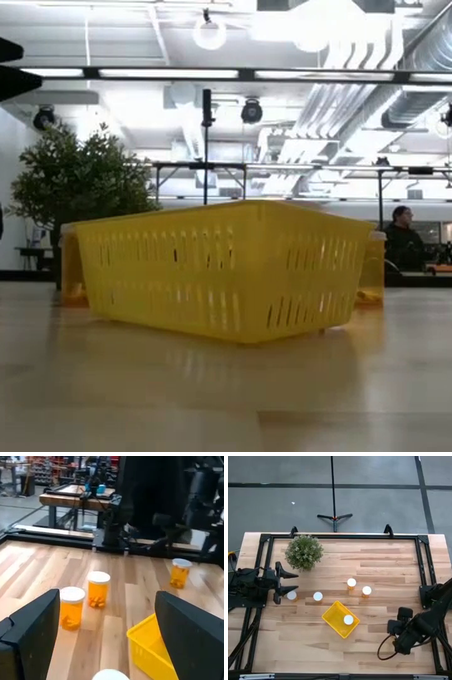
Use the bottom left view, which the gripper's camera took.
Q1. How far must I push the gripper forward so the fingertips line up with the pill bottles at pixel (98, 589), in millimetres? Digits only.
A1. 305

